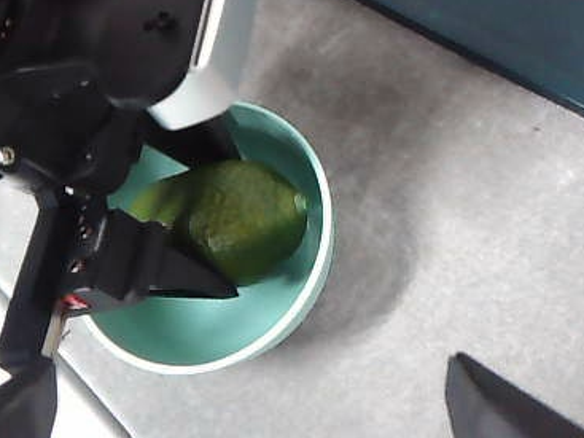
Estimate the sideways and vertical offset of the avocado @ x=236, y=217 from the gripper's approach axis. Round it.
Left: 1 centimeter / down: 3 centimeters
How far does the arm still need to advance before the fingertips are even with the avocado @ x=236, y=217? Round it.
About 15 centimeters
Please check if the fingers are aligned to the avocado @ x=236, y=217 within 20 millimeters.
Nope
